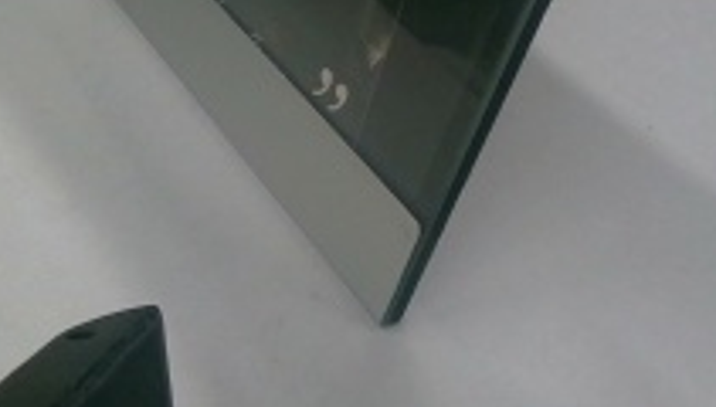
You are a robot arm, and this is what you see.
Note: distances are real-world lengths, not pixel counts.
**Kindly provide the distance between the spot at (290, 323) and the spot at (643, 42).**
Looks like 15.5 centimetres.

**Which of the two, the spot at (290, 323) or the spot at (632, 171), is further from the camera?**
I'd go with the spot at (632, 171).

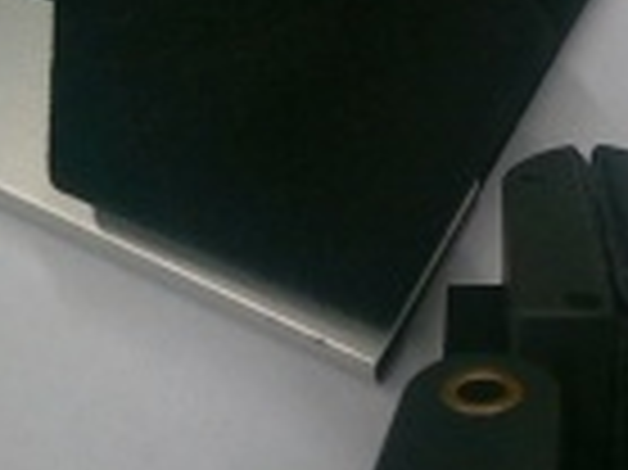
**Kindly provide the distance between the spot at (616, 219) and the spot at (336, 399).**
Looks like 4.8 centimetres.

**Which of the two, the spot at (616, 219) or the spot at (205, 142), is further from the camera?**
I'd go with the spot at (205, 142).

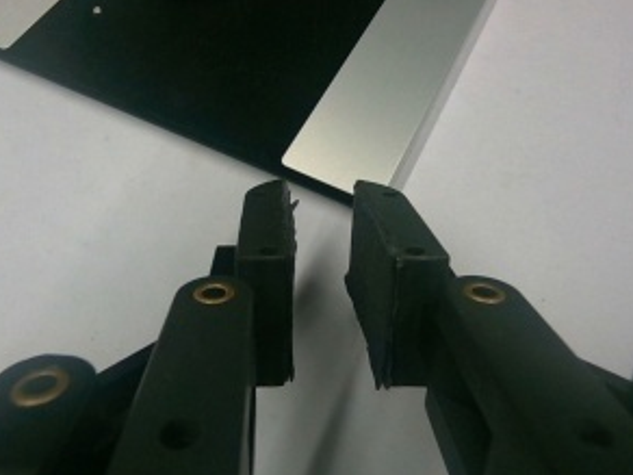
**Kindly provide the distance between the spot at (256, 81) and the spot at (53, 352).**
Looks like 9.6 centimetres.

**Which of the two, the spot at (592, 42) or the spot at (389, 319), is further from the camera?**
I'd go with the spot at (592, 42).

